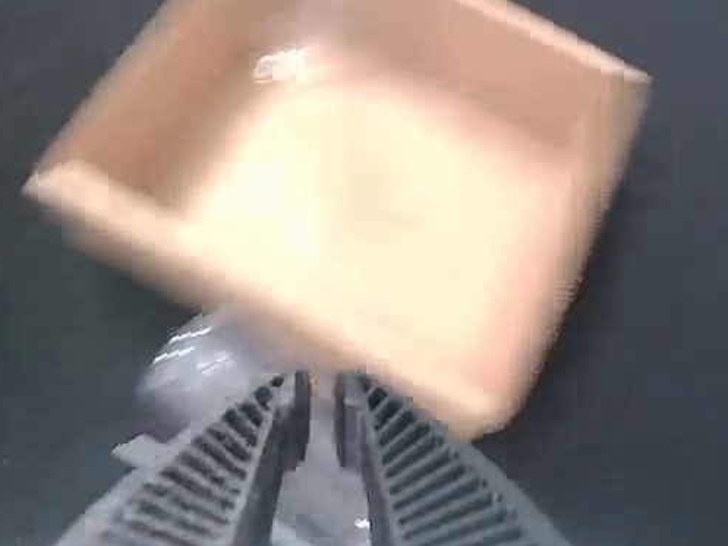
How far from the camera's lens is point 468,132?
0.897 feet

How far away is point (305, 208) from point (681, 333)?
15.4cm

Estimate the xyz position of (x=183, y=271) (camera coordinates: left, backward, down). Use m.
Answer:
(0.056, -0.205, 0.000)

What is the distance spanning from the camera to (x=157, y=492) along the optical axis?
9.3cm

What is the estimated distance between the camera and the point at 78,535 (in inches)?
3.29

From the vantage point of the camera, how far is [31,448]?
0.711ft

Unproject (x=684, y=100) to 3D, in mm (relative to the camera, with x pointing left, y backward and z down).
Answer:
(-141, -295, -76)

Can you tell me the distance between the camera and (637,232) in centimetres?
27.2

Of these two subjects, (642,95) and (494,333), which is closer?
(494,333)

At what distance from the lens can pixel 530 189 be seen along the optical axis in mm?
268

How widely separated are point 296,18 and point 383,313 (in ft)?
0.431

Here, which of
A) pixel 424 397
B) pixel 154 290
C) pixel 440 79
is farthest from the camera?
pixel 440 79

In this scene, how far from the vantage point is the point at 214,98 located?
0.265m

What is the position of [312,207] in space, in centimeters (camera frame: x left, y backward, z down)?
(2.0, -25.6, -2.5)

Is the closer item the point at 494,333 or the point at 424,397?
the point at 424,397

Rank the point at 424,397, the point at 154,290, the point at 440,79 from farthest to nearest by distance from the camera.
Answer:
1. the point at 440,79
2. the point at 154,290
3. the point at 424,397

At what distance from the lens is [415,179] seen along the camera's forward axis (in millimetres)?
264

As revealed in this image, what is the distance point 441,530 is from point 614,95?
193mm

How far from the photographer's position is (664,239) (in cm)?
27.2

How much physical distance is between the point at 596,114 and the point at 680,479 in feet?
0.448

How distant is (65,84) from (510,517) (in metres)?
0.241

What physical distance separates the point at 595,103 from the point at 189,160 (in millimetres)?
154

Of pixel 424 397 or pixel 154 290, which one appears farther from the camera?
pixel 154 290
